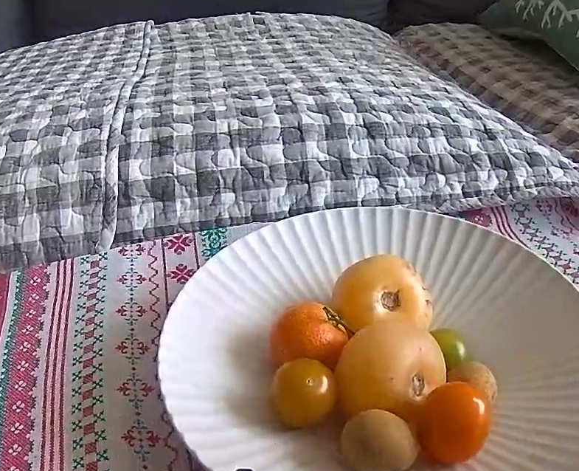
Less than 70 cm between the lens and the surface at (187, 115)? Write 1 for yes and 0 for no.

1

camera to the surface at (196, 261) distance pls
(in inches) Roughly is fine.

14

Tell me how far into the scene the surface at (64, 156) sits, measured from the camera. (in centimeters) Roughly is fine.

36

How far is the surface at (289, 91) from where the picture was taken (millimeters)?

450

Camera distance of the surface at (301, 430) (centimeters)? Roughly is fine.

22

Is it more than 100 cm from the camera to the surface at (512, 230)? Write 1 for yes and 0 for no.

0

